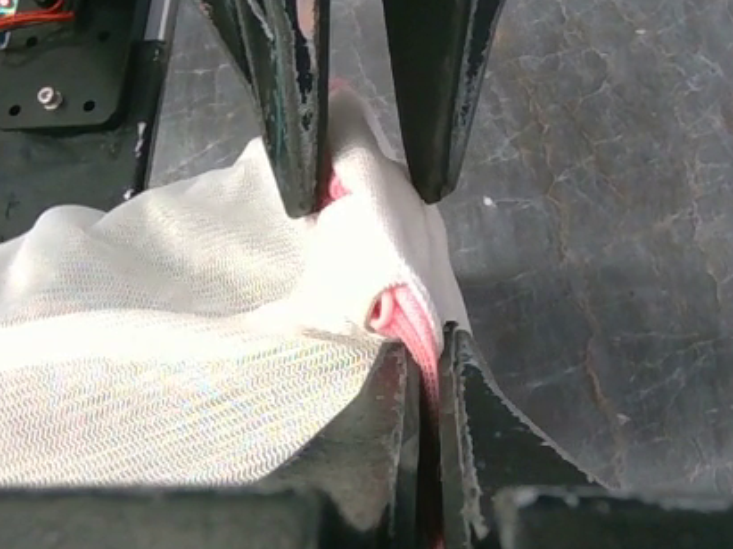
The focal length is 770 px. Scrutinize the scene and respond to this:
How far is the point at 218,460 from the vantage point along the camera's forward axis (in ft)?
0.501

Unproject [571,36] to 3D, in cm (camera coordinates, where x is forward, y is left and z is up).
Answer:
(34.4, -9.4, 10.9)

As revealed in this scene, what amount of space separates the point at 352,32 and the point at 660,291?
0.626 ft

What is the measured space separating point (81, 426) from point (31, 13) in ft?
1.025

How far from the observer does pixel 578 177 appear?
32.2cm

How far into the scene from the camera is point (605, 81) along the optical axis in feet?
1.094

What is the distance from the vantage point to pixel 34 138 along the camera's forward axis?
392 millimetres

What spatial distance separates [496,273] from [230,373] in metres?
0.181

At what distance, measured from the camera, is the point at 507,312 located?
31.1 cm

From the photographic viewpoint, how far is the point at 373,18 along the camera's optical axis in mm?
374

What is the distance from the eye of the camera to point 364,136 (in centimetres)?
15.7

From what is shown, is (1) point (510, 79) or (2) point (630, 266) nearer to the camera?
(2) point (630, 266)

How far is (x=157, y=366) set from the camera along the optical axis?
6.41 inches

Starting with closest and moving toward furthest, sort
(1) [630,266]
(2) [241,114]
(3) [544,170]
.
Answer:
1. (1) [630,266]
2. (3) [544,170]
3. (2) [241,114]

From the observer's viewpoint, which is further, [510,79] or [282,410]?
[510,79]

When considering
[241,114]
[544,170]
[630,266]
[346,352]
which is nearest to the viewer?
[346,352]

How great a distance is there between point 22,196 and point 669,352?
30.2 centimetres

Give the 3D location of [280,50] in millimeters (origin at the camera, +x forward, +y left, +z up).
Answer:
(140, 15, 40)

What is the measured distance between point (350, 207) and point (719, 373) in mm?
198

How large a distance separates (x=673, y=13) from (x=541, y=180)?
0.102 meters

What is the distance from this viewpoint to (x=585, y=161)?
32.4 centimetres

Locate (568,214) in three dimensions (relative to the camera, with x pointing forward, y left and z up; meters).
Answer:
(0.318, -0.085, 0.025)
